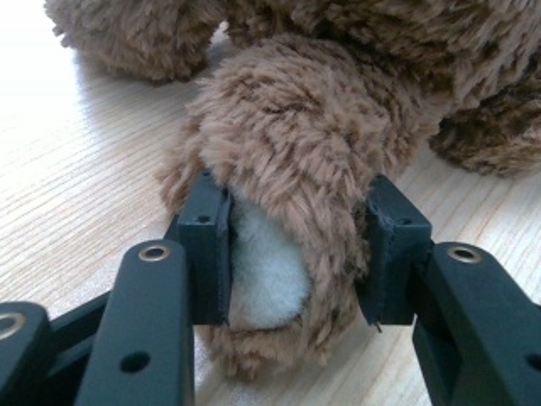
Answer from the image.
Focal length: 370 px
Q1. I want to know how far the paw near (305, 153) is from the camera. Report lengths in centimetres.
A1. From the lens, the paw near (305, 153) is about 8.9 cm away.

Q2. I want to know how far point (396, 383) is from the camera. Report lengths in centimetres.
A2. From the lens, point (396, 383) is about 12.6 cm away.

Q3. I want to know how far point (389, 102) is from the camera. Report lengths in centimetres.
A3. From the lens, point (389, 102) is about 13.2 cm away.

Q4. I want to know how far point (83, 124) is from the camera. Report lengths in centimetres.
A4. From the lens, point (83, 124) is about 18.1 cm away.

